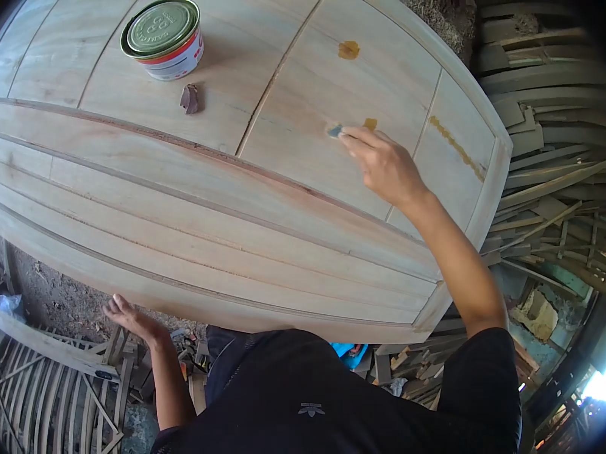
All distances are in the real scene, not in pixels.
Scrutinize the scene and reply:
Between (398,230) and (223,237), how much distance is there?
1.271 feet

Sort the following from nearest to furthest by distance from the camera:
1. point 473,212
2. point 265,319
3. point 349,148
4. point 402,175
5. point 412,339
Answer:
point 402,175, point 349,148, point 265,319, point 473,212, point 412,339

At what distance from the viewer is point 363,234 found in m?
0.48

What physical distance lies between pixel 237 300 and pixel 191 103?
1.239 ft

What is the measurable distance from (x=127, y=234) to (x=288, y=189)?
311mm

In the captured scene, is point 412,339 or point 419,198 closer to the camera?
point 419,198

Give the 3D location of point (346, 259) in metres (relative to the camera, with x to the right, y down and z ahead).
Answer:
(0.094, 0.070, 0.489)

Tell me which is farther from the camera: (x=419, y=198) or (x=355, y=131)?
(x=355, y=131)

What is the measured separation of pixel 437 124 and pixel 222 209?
516 mm

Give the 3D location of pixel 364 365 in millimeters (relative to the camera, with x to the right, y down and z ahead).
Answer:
(583, 1266, 1815)

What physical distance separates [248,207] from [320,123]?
193 mm

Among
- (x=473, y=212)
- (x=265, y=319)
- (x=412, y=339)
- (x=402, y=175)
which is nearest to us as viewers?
(x=402, y=175)

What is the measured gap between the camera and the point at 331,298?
0.51 metres

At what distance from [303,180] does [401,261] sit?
331 millimetres

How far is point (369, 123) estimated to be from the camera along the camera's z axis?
397mm

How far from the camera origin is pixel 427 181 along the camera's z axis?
0.49m

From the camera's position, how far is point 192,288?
0.41 meters

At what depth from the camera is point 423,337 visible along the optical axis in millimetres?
732

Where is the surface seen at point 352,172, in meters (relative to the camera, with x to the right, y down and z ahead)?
(0.095, -0.105, 0.429)

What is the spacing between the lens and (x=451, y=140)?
0.48 meters

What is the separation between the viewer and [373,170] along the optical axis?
320 mm

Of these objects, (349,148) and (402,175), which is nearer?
(402,175)

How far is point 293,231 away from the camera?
43.3 cm
